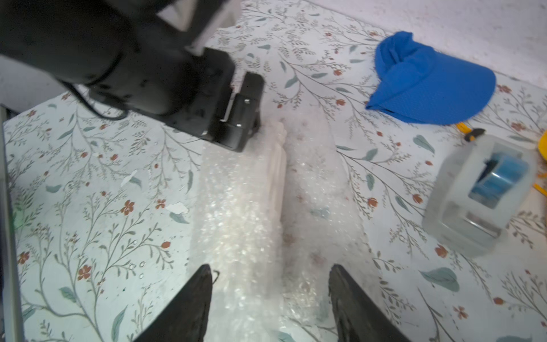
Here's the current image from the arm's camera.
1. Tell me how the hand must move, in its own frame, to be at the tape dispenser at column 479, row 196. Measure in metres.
Shift 0.210 metres right, 0.023 metres down and 0.100 metres forward.
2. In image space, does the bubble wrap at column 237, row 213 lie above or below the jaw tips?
In the shot, the bubble wrap at column 237, row 213 is above the jaw tips.
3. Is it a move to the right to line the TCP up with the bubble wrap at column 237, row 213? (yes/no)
No
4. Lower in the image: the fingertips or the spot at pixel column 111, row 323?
The spot at pixel column 111, row 323 is lower in the image.
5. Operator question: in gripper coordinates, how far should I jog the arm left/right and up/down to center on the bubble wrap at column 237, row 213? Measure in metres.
In the gripper frame, pointing the fingers straight at the bubble wrap at column 237, row 213 calls for a shift of 0.032 metres left and 0.025 metres down.
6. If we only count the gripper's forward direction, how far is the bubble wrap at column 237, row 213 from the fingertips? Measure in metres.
0.076 metres or so.
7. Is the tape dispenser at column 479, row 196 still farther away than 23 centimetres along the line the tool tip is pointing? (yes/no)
No
